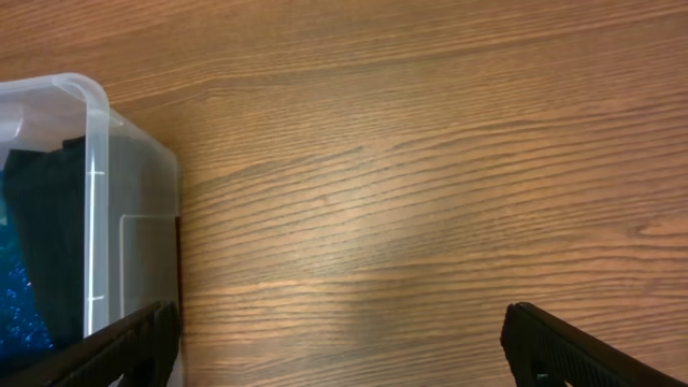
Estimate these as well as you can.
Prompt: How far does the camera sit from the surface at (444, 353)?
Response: approximately 322 millimeters

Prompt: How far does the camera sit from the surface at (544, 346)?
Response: approximately 77 millimeters

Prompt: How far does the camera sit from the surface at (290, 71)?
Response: approximately 373 millimeters

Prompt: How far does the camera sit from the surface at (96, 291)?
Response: approximately 218 millimeters

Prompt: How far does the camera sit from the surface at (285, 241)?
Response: approximately 348 millimeters

